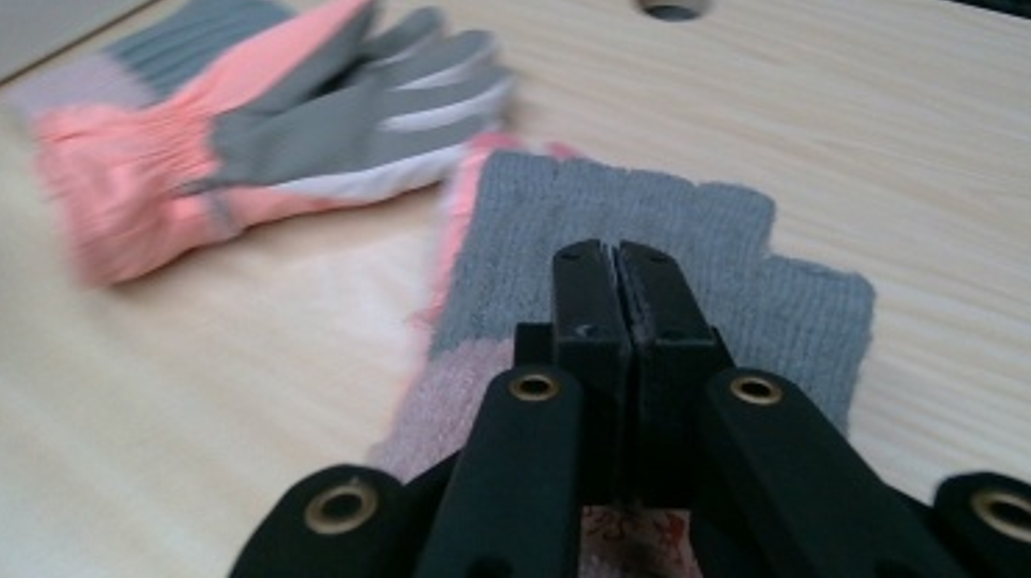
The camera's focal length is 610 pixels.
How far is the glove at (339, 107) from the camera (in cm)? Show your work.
Actual size ≈ 19.9 cm
Opposite edges: (61, 213), (492, 50)
Size in pixels = √((492 - 61)² + (213 - 50)²) = 461 px
Distance from the camera = focal length · actual size / size in pixels = 610 · 19.9 / 461 = 26.3 cm
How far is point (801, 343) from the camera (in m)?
0.135
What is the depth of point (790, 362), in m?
0.132
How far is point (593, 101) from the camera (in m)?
0.328
